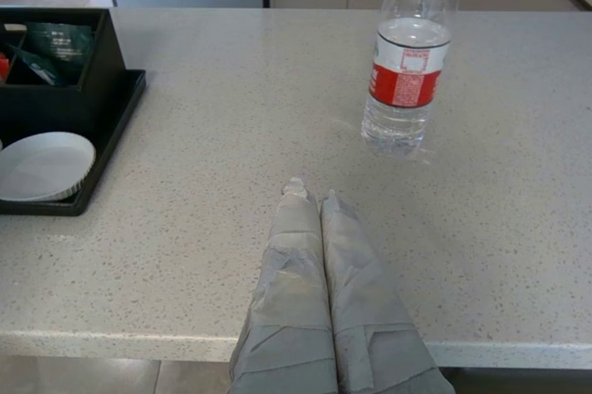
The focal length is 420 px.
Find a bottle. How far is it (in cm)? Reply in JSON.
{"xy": [414, 33], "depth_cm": 36.3}
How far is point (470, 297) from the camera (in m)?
0.333
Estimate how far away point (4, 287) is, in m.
0.339
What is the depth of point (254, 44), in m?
0.592
